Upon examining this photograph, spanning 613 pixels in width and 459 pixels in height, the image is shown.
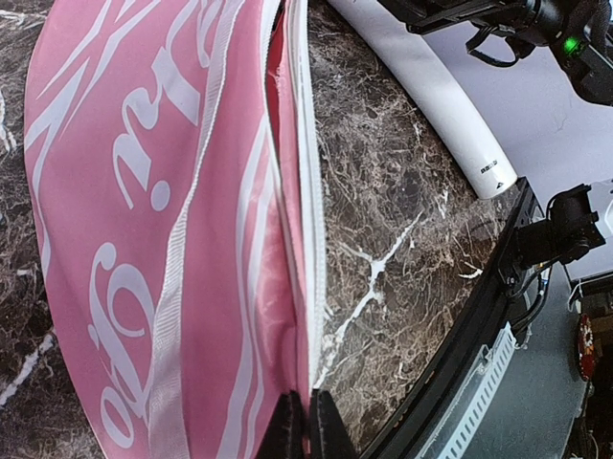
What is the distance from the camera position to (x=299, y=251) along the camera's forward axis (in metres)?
0.09

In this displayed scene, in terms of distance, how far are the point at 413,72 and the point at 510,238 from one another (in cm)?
28.1

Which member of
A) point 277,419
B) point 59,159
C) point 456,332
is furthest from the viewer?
point 456,332

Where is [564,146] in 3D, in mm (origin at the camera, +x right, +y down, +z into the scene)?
(512, -162, 473)

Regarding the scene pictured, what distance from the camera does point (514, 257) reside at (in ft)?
1.35

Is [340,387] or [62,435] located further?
[340,387]

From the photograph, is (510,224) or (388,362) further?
(510,224)

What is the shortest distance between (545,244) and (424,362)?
0.27 m

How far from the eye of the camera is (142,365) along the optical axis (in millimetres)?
159

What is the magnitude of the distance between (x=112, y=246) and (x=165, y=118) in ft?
0.28

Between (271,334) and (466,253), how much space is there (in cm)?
34.4

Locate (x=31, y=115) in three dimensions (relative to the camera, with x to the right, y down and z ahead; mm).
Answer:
(-189, -82, 169)

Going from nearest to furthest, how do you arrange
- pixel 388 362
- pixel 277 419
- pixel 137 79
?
pixel 277 419 < pixel 137 79 < pixel 388 362

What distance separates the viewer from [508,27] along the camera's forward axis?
0.543ft

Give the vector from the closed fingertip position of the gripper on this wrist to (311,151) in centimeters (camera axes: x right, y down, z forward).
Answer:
(0.2, -7.8, 0.4)

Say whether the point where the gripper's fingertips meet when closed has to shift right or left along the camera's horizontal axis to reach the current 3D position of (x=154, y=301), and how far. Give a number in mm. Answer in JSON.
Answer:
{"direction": "left", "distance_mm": 83}

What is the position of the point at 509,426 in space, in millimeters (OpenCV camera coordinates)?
(285, 265, 326)

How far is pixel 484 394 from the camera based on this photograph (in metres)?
0.31

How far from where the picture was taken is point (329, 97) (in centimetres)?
32.4

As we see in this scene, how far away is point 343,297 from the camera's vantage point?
0.26 meters

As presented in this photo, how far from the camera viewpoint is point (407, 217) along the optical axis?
0.33 meters

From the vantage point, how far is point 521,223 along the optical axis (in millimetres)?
469

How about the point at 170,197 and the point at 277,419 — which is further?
the point at 170,197

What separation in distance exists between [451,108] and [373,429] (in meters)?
0.37

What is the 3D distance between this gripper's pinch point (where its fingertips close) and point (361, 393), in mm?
175

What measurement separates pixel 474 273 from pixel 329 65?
0.30 m

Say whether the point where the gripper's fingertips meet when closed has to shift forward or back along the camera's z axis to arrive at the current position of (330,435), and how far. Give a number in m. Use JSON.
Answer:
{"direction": "back", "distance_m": 0.027}
